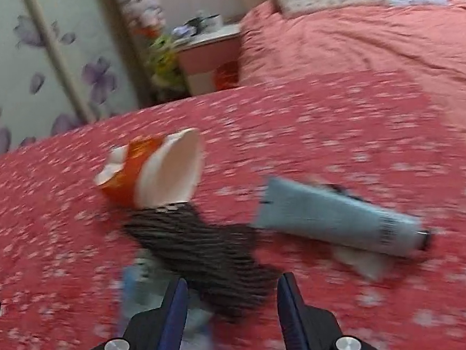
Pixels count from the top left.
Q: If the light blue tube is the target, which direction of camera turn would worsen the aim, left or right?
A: Left.
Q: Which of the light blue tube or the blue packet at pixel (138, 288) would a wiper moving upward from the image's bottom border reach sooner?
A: The blue packet.
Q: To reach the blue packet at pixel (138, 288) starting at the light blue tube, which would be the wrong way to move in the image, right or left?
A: Right.
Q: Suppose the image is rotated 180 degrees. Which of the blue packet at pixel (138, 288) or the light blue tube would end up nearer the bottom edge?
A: The light blue tube.
